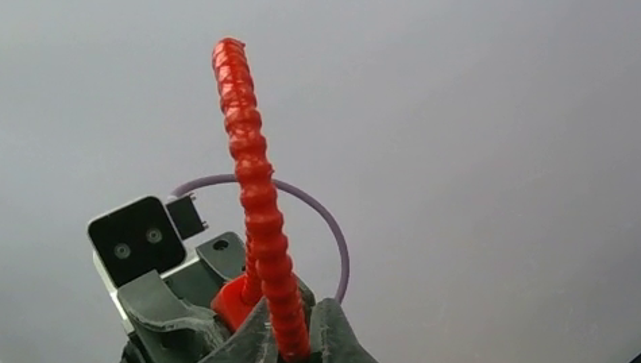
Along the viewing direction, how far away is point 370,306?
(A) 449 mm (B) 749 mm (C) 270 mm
B
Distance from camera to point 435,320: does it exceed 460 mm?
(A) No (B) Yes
B
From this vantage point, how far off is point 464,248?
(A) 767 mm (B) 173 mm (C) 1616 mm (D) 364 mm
A
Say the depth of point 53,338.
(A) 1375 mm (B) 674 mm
B
